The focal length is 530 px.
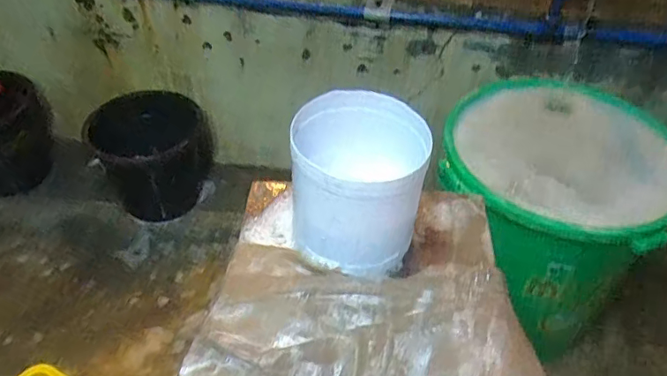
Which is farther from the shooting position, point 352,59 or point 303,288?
point 352,59

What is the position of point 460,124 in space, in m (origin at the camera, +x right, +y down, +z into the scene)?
(0.250, -0.125, 1.033)

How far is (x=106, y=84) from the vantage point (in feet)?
5.11

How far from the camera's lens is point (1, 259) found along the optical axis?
1.44m

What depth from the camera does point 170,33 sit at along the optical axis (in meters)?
1.43

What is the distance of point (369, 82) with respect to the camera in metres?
1.41

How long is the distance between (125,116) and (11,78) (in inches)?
12.77

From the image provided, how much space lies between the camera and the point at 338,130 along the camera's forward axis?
62.4 centimetres

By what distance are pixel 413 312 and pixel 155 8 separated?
1145 millimetres

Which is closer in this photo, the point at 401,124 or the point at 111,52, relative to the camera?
the point at 401,124

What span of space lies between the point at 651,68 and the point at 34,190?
1700 mm

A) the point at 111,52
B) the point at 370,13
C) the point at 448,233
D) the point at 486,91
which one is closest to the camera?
the point at 448,233

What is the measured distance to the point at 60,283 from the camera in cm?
131.8

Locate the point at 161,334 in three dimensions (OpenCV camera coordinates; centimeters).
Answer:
(-42.3, 36.0, 130.2)

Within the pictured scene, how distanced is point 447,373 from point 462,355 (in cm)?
2.7

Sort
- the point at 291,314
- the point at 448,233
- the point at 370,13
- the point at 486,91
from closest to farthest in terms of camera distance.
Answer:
1. the point at 291,314
2. the point at 448,233
3. the point at 486,91
4. the point at 370,13

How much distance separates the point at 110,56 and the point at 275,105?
1.597ft

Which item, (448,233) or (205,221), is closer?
(448,233)

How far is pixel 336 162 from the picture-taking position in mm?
630

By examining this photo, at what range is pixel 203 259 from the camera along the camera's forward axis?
4.798ft

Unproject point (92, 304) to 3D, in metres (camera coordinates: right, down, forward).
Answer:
(-0.598, 0.290, 1.307)

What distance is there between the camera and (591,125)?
109.0cm

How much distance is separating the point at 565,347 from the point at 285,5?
108.4 centimetres
